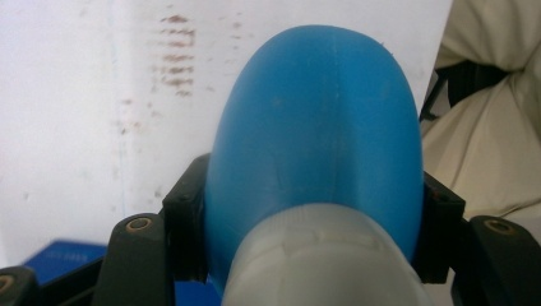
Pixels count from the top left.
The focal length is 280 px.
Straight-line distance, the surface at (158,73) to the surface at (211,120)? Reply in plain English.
A straight line from the surface at (158,73) to the surface at (211,120) would be 2.6 in long.

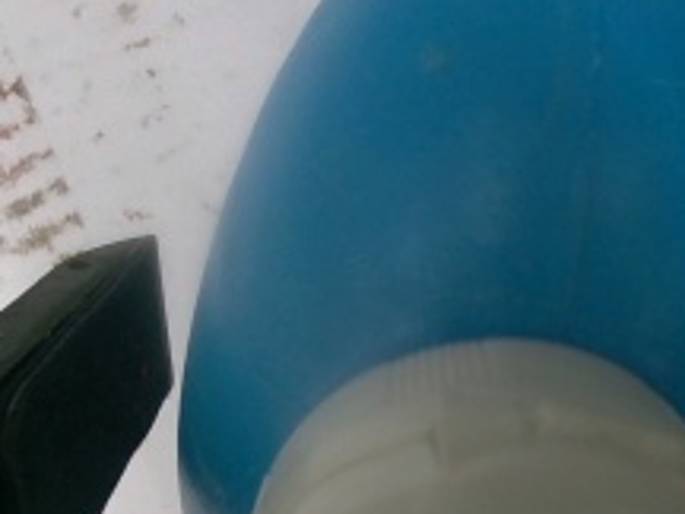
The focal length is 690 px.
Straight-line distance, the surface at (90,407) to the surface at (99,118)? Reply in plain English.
A straight line from the surface at (90,407) to the surface at (99,118) would be 6.0 in long.

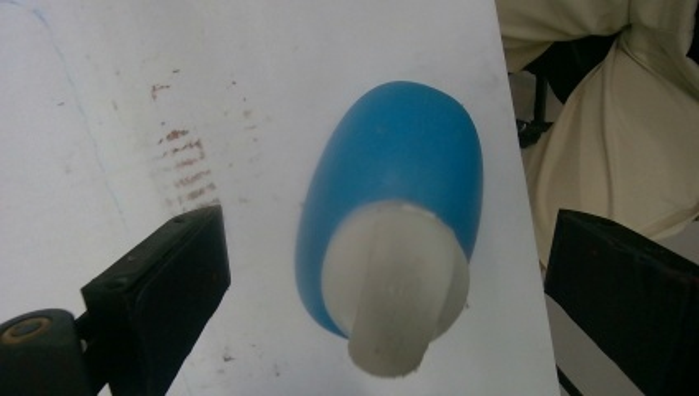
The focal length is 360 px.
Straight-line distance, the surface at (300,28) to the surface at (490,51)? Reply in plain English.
A straight line from the surface at (300,28) to the surface at (490,51) would be 5.7 in long.

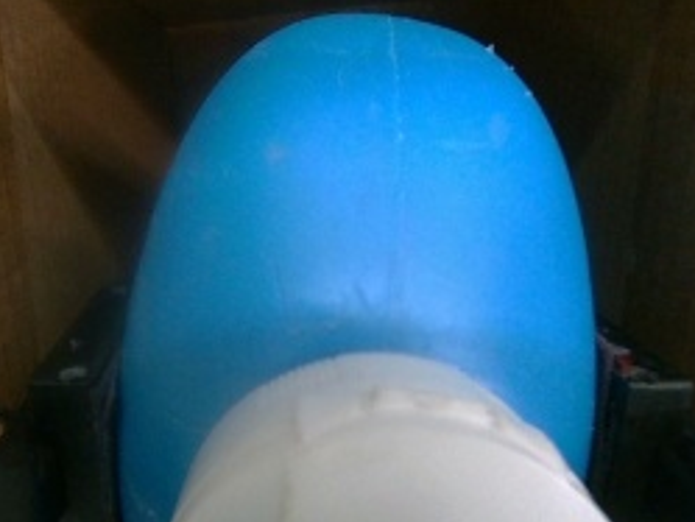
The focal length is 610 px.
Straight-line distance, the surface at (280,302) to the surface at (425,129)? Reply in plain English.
A straight line from the surface at (280,302) to the surface at (425,129) would be 1.1 in long.

